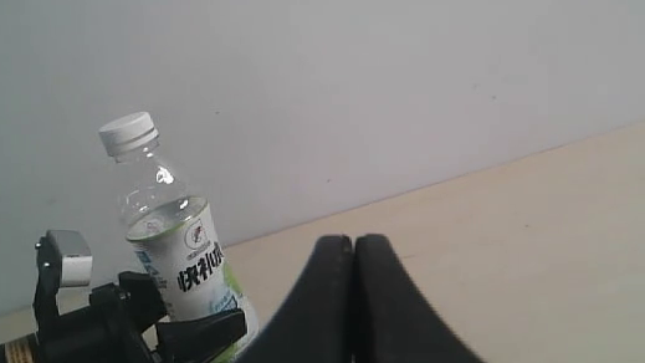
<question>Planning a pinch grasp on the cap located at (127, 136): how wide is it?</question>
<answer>About 0.036m</answer>
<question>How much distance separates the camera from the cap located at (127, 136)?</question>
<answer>About 0.447m</answer>
